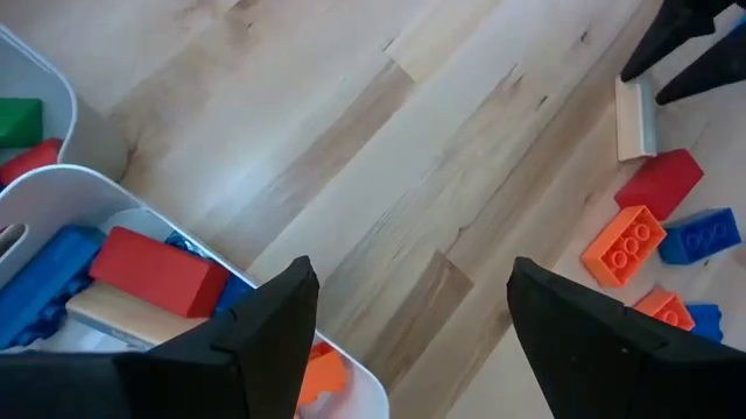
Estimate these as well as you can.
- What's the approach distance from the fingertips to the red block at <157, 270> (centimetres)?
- 7.4 cm.
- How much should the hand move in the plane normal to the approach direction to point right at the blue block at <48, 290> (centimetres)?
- Left: 17.7 cm, down: 4.6 cm.
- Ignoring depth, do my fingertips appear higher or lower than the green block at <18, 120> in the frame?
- Lower.
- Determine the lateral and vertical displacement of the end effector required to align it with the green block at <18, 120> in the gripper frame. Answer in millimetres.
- Left: 207 mm, up: 33 mm.
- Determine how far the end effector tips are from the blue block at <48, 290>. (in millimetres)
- 195 mm.
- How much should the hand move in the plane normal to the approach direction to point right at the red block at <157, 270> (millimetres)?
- Left: 123 mm, down: 39 mm.
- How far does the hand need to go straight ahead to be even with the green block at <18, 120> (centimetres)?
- 11.3 cm.
